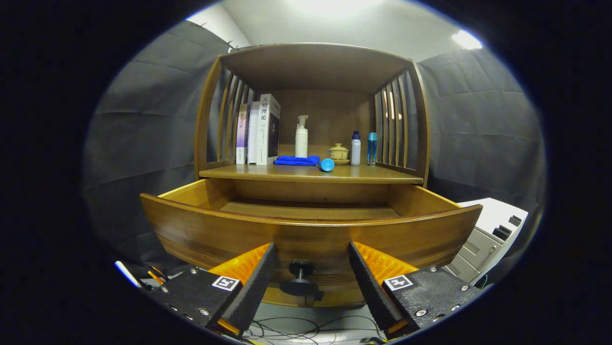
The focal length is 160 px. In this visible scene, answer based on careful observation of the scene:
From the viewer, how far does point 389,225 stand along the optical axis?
0.125 m

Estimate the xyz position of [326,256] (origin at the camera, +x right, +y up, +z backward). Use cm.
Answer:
(1.9, -9.2, -13.2)

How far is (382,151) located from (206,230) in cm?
58.0

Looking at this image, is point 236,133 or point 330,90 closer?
point 236,133

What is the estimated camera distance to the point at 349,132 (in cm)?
62.8

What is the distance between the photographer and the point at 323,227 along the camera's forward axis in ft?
0.419

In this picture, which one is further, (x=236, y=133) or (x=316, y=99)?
(x=316, y=99)

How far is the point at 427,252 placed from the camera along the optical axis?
0.127 meters

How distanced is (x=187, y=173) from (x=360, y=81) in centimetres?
107.3

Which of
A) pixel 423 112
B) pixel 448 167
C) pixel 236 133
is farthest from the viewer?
pixel 448 167

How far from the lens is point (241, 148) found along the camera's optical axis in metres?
0.497

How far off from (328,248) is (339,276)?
5.1 cm

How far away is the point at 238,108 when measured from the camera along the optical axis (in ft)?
1.559

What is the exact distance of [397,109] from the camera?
0.410 meters

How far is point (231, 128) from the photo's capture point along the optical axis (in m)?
0.466

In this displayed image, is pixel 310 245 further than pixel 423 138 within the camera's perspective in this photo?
No

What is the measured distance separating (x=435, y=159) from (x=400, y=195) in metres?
0.846

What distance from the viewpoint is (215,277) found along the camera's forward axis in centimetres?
6.3

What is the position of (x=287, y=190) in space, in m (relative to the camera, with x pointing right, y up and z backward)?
(-0.055, -0.060, -0.458)

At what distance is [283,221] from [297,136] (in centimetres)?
45.1

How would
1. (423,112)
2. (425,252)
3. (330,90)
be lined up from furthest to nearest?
(330,90)
(423,112)
(425,252)

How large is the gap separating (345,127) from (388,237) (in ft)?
1.910

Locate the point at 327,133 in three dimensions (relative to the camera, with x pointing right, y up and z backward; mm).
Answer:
(86, 186, -633)
